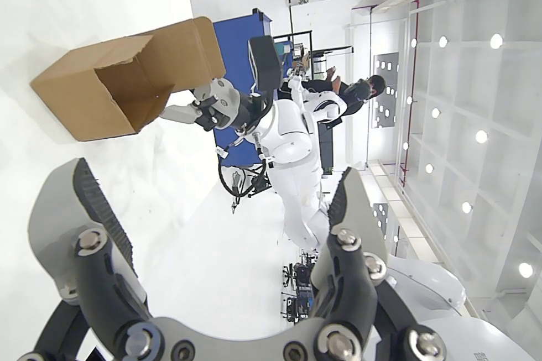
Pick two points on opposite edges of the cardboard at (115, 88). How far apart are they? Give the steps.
Real size ~ 21.2 cm
Edges: (47, 106), (222, 61)
Size in pixels = sqrt((222 - 47)**2 + (106 - 61)**2) = 181 px
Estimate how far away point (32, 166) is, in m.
0.265
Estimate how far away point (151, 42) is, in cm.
31.7
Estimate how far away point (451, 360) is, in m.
0.295
